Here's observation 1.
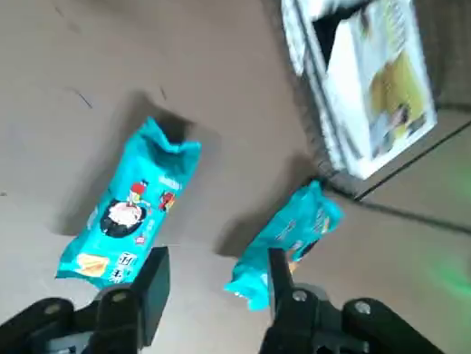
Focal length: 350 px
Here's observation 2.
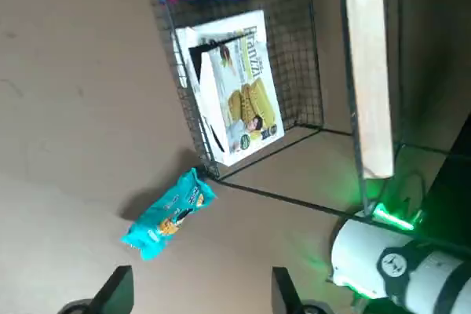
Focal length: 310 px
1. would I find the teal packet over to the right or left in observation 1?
left
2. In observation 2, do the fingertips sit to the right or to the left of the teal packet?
right
